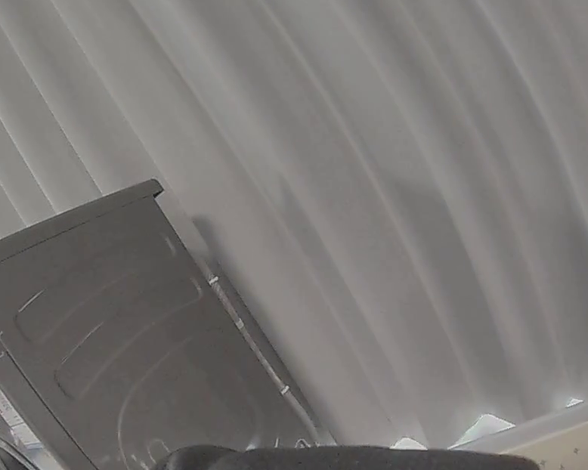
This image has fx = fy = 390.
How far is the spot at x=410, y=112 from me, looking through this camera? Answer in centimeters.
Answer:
approximately 60.1 centimeters
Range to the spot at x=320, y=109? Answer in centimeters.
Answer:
approximately 73.5 centimeters
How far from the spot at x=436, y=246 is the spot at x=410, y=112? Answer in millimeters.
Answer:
approximately 259 millimeters
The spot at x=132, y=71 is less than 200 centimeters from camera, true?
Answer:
yes
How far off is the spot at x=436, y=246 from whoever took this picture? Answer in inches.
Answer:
approximately 28.6 inches
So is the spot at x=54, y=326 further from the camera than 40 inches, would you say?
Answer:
no
